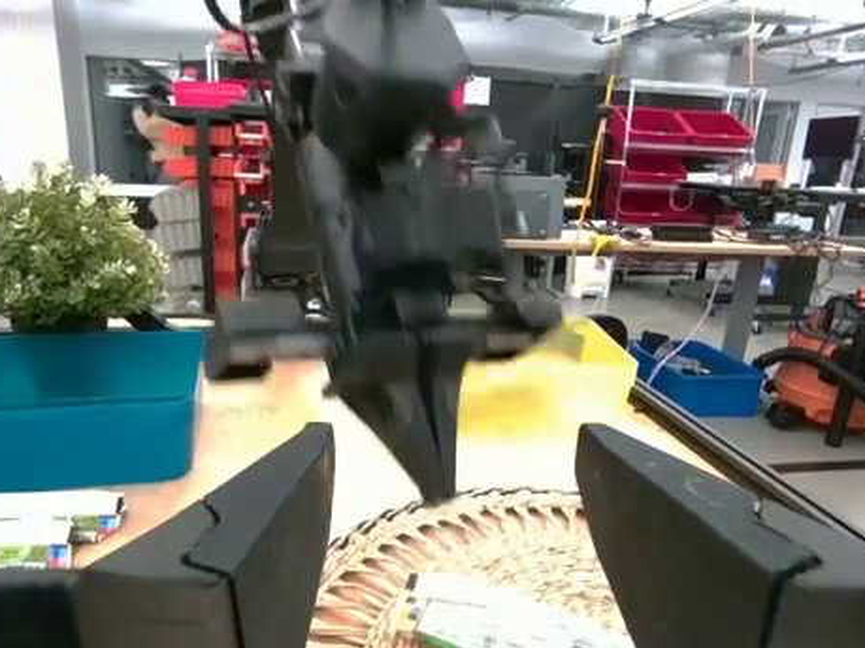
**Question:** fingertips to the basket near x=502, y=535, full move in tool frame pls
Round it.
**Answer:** Right: 6 cm, down: 20 cm and forward: 23 cm.

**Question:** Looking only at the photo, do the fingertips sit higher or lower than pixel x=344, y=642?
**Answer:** Higher.

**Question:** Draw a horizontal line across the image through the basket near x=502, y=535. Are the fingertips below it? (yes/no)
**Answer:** No.

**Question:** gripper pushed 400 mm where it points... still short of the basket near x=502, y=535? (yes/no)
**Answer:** No.

